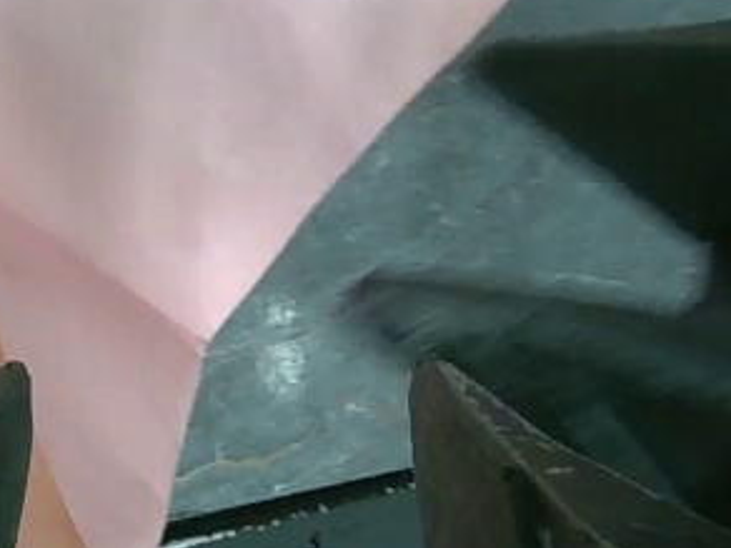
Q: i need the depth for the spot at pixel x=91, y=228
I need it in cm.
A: It's roughly 28.6 centimeters from the lens.
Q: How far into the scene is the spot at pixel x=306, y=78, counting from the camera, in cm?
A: Roughly 32.0 centimeters.
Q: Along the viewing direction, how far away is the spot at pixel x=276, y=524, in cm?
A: Roughly 36.0 centimeters from the viewpoint.
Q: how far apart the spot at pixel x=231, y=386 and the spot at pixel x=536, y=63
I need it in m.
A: It's about 0.154 meters.
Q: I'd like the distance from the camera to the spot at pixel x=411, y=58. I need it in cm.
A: Roughly 34.6 centimeters.
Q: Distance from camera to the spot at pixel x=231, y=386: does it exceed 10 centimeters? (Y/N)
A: Y
